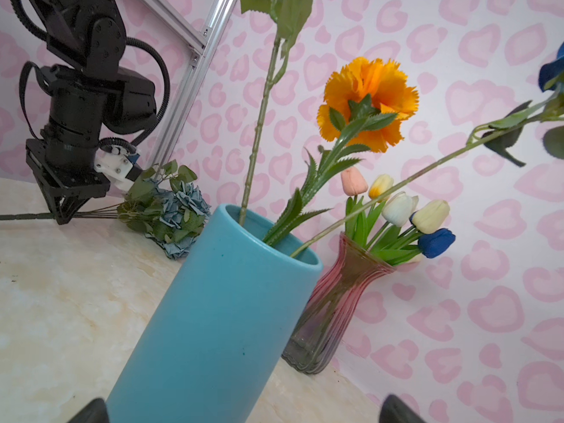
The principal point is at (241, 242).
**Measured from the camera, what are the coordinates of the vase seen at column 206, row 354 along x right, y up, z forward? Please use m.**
(-0.019, -0.053, 0.154)

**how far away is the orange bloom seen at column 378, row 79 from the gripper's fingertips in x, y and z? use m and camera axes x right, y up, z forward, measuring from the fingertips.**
(0.110, 0.179, 0.137)

